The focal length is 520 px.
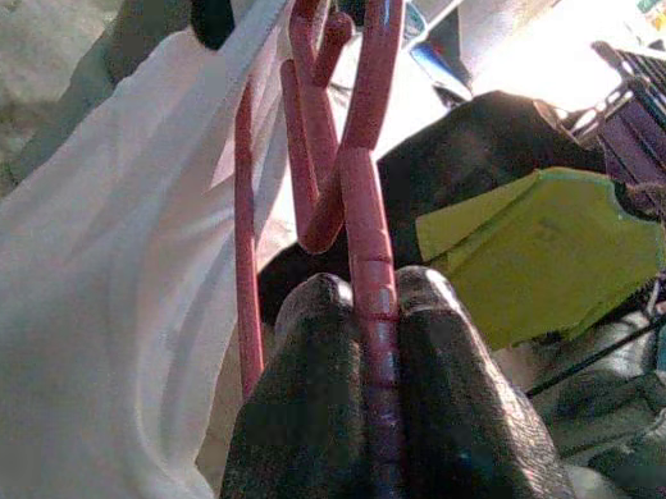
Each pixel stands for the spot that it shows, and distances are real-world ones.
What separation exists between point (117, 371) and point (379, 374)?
0.222 metres

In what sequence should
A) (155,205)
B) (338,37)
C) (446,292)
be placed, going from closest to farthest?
1. (446,292)
2. (338,37)
3. (155,205)

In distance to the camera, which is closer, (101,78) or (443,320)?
(443,320)

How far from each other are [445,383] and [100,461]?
0.269m

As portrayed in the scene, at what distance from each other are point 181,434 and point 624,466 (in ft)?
2.869

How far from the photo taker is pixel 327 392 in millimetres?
61

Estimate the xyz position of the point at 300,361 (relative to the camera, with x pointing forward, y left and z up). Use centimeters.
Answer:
(6.6, 0.4, -1.4)

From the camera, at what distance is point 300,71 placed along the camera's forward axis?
14.6 cm

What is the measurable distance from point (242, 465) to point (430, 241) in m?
0.789

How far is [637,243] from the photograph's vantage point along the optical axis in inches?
33.38

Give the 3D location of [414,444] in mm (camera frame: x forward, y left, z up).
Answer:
(62, -10, -24)

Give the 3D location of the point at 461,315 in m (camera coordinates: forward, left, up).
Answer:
(0.073, -0.018, -0.009)

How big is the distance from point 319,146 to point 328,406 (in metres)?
0.069

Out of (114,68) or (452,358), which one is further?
(114,68)

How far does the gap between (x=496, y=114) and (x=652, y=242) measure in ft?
1.131

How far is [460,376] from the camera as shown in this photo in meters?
0.063

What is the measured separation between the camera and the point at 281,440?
0.058 metres

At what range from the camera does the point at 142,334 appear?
247 millimetres

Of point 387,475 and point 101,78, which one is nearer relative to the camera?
point 387,475

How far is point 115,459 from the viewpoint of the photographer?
0.876 feet

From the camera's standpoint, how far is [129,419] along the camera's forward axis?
25.9 cm

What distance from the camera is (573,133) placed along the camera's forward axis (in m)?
0.926

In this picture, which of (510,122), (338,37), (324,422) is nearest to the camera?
(324,422)
